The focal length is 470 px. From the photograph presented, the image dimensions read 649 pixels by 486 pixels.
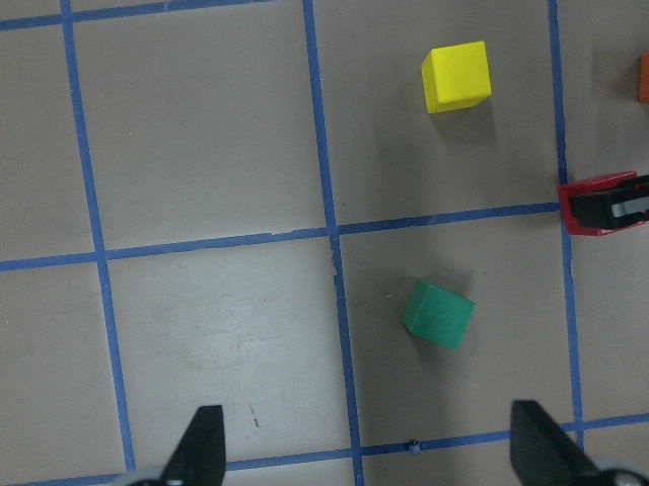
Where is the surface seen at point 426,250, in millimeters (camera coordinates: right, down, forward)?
(103, 6, 489)

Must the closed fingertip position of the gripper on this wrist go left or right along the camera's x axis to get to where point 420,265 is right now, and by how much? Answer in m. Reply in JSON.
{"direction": "right", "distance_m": 0.085}

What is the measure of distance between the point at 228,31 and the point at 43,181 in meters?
0.242

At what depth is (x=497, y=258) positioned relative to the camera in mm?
491

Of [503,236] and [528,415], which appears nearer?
[528,415]

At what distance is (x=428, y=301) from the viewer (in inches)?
17.36

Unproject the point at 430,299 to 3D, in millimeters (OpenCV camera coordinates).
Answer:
(97, 51, 441)

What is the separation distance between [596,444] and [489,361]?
0.153 m

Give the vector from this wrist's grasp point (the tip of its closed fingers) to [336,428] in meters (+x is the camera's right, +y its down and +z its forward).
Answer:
(-0.003, 0.139, 0.342)

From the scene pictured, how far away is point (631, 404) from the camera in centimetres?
50.6

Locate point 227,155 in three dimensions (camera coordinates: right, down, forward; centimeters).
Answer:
(-10.1, -9.1, 47.8)

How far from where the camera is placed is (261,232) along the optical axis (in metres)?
0.485

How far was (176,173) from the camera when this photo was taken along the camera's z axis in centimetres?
47.9

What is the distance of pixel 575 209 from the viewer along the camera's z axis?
43.5 cm

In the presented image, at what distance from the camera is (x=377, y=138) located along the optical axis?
0.479 m

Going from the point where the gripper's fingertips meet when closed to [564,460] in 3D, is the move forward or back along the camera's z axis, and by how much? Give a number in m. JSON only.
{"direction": "back", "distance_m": 0.049}

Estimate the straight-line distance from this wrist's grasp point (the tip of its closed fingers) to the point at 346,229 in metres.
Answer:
0.334

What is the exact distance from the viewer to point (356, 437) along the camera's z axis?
50.4cm

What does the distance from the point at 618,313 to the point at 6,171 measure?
2.137 ft

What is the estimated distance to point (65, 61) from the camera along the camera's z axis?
1.536 feet

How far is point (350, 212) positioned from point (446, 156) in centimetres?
11.4

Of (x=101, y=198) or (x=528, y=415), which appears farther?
(x=101, y=198)

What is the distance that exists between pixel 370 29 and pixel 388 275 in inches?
9.83

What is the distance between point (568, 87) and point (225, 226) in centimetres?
37.8
